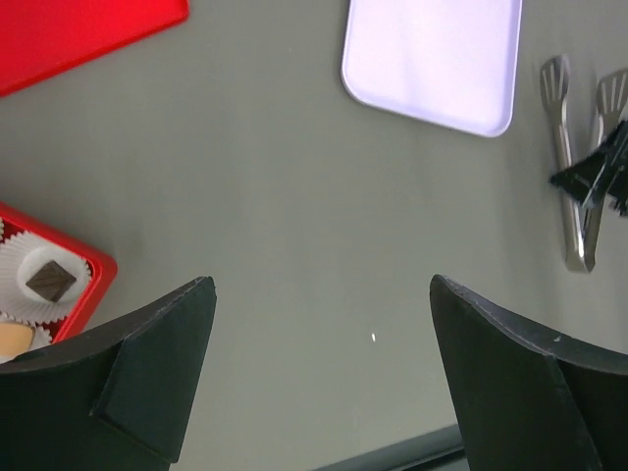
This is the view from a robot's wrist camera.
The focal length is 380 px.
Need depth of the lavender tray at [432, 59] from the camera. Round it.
Around 0.45 meters.
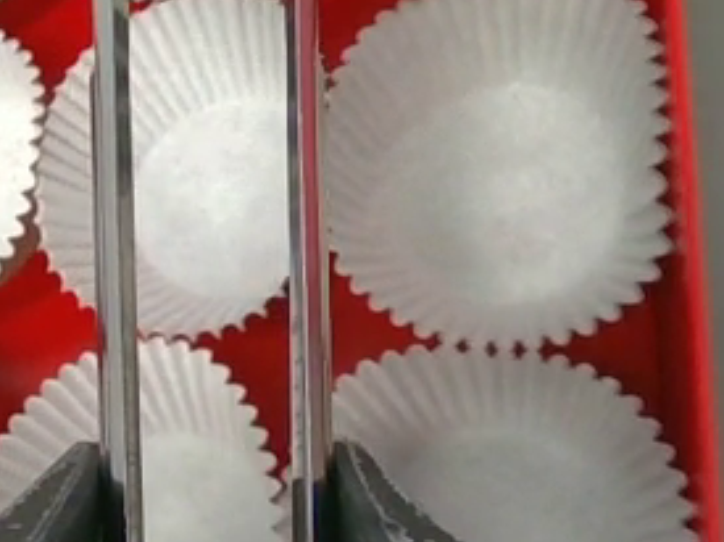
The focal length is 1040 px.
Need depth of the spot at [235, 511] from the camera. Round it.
Around 0.22 meters.
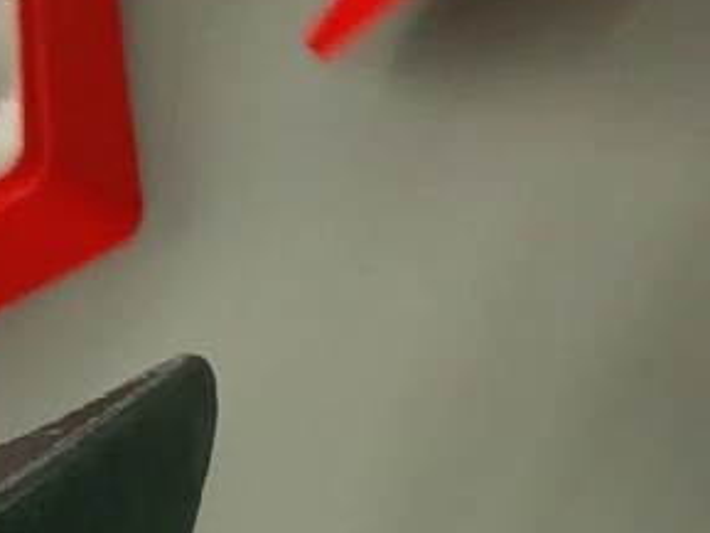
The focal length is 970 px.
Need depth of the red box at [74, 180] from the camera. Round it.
Around 0.40 meters.
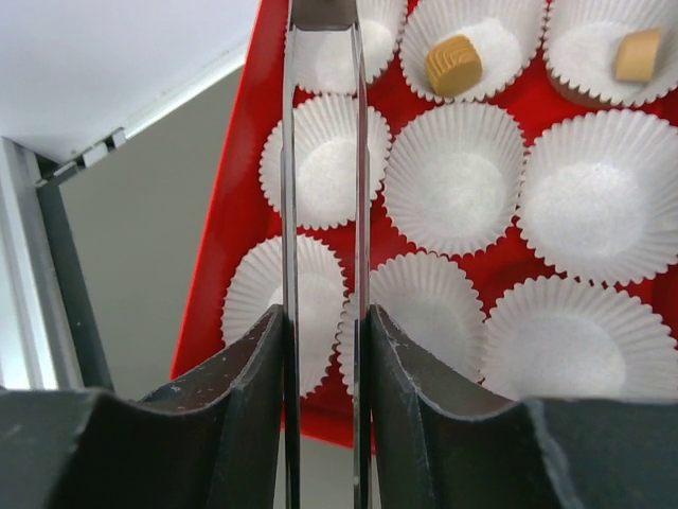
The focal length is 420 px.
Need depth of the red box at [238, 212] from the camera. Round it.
Around 0.21 meters.
